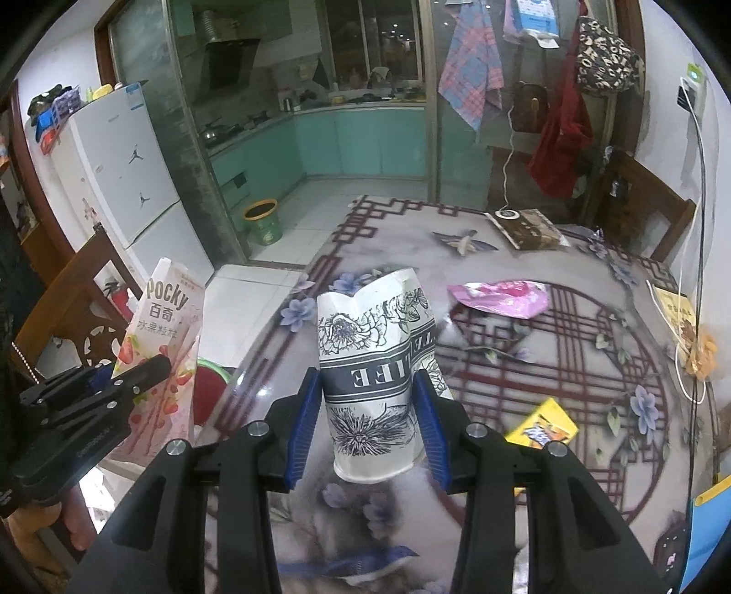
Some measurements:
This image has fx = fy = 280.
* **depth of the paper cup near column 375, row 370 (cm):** 10.6
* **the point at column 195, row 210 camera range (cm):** 151.5
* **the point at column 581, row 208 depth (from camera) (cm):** 86.8
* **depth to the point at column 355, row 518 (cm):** 23.1
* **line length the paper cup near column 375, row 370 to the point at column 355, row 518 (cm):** 23.2
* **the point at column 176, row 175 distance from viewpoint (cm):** 129.0
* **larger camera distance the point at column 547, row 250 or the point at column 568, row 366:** point at column 547, row 250
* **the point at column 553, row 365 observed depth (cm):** 32.1
